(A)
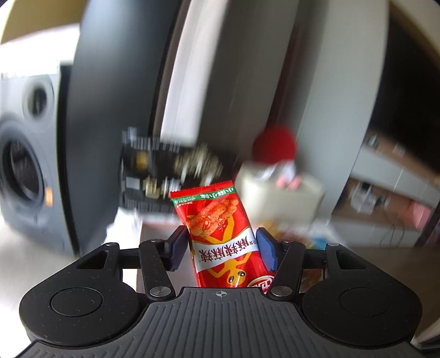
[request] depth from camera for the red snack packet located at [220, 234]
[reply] 14.0 centimetres.
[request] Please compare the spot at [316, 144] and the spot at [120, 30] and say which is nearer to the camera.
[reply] The spot at [120, 30].
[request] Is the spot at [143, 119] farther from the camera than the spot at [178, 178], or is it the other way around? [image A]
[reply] The spot at [143, 119].
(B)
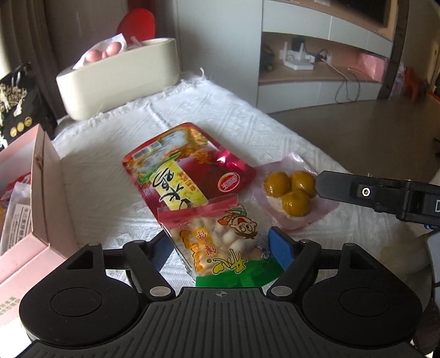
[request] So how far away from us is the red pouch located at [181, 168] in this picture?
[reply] 19.0 centimetres.
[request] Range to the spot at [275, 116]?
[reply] 128.3 centimetres.
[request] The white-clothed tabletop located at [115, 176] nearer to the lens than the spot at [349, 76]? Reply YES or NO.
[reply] YES.
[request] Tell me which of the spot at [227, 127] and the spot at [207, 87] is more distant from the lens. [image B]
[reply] The spot at [207, 87].
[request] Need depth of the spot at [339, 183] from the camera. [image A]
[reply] 112.7 centimetres.
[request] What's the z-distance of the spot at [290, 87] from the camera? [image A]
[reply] 109.9 centimetres.
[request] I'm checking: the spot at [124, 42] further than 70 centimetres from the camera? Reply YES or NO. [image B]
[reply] NO.
